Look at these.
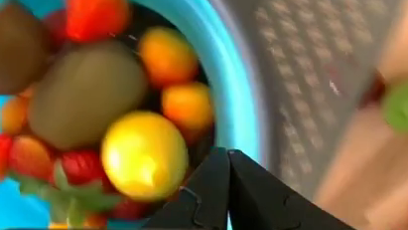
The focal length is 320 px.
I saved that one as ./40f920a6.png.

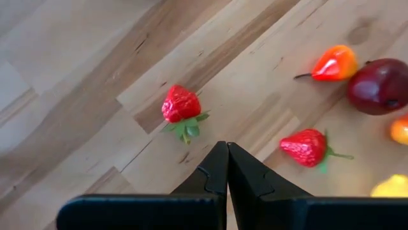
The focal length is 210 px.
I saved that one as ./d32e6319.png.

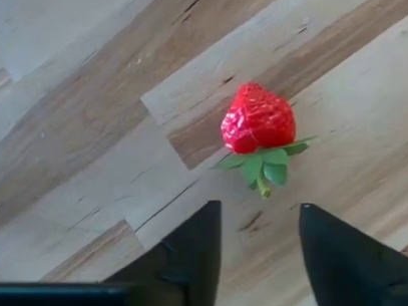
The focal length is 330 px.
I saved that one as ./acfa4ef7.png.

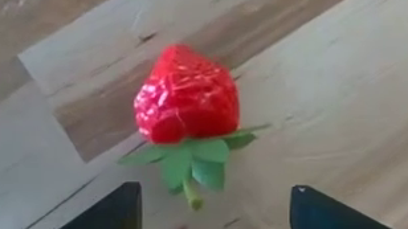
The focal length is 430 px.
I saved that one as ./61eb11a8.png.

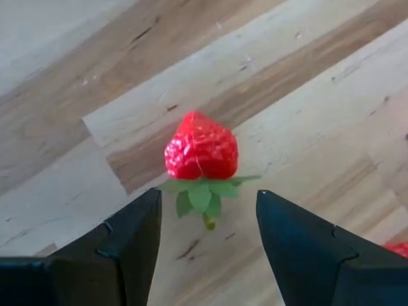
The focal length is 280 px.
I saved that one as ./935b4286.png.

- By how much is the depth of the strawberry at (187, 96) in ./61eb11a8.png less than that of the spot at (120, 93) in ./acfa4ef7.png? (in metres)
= 0.046
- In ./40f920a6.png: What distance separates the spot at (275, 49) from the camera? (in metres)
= 0.182
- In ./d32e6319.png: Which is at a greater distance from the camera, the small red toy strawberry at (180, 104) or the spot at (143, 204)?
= small red toy strawberry at (180, 104)
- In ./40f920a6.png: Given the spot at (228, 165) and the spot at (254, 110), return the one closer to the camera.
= spot at (228, 165)
